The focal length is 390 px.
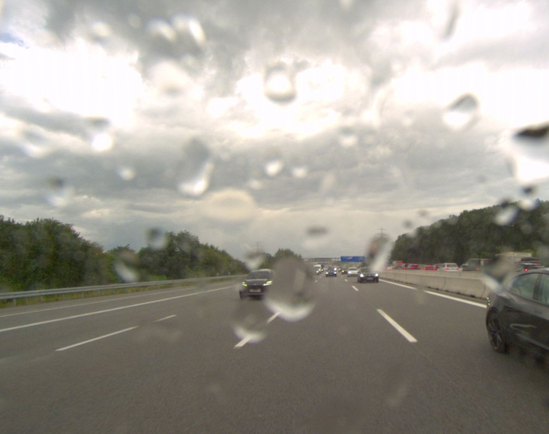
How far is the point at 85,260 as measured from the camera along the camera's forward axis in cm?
4527

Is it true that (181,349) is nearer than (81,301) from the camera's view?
Yes

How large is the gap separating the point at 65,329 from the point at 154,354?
6266 mm

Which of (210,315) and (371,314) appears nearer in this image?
(371,314)

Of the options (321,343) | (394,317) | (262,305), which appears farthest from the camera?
(262,305)

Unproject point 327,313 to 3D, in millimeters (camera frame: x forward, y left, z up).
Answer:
(13508, -1980, -3433)

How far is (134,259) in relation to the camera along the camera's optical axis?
58169 millimetres

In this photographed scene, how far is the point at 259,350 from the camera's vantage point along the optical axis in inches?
310

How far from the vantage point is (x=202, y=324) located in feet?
40.5

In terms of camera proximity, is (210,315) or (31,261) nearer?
(210,315)

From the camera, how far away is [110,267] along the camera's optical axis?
166ft

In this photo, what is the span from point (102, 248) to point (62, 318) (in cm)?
3555

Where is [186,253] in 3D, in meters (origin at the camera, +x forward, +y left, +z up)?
(69.94, 14.41, -6.43)

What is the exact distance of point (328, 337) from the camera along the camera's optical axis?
8.94m

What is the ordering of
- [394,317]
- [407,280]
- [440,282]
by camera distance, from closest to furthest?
[394,317] → [440,282] → [407,280]

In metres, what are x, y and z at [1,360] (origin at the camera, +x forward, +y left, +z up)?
(8.58, 5.46, -2.97)

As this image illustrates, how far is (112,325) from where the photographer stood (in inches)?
521

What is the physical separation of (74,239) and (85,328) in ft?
111

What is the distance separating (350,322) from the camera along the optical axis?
431 inches

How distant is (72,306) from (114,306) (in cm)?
313

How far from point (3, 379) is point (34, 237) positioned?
1487 inches

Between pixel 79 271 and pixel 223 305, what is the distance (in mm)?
32278

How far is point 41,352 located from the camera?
9.16 meters
